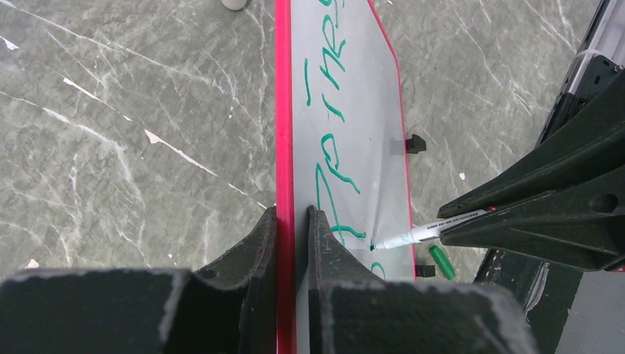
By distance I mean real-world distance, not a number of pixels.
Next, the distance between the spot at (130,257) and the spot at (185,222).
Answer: 66 mm
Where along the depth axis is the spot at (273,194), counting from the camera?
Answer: 372 mm
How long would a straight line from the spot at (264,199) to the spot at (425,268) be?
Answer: 203 mm
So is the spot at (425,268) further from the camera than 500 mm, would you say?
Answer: No
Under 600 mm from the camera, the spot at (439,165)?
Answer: Yes
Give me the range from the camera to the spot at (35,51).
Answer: 364 mm
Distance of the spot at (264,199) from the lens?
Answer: 369 mm
